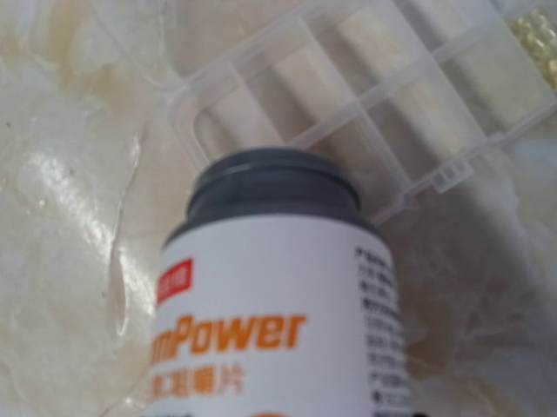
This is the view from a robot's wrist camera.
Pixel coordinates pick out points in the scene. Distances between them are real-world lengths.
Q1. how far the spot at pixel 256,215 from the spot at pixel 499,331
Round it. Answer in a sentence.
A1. The direct distance between the spot at pixel 256,215 and the spot at pixel 499,331 works out to 10 centimeters.

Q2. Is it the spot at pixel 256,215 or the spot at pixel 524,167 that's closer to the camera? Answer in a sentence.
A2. In this photo, of the spot at pixel 256,215 and the spot at pixel 524,167, the one closer to the camera is the spot at pixel 256,215.

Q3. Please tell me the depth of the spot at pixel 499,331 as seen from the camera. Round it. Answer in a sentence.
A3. The camera sees the spot at pixel 499,331 at a depth of 13 centimeters.

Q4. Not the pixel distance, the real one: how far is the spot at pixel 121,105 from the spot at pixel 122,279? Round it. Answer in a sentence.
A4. The spot at pixel 121,105 and the spot at pixel 122,279 are 6 centimeters apart.

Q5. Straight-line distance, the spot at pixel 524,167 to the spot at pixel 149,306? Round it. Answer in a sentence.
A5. Measured point to point, the spot at pixel 524,167 and the spot at pixel 149,306 are 14 centimeters apart.

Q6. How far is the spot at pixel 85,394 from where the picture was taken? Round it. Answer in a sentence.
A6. In this image, the depth of the spot at pixel 85,394 is roughly 16 centimeters.

